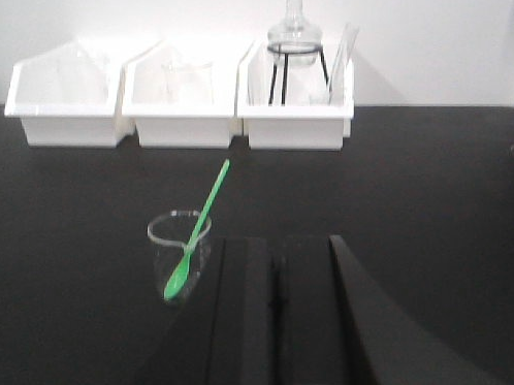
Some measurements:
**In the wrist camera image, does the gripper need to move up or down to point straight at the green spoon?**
down

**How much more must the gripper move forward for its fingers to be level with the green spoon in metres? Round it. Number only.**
0.22

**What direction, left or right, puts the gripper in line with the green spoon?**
left

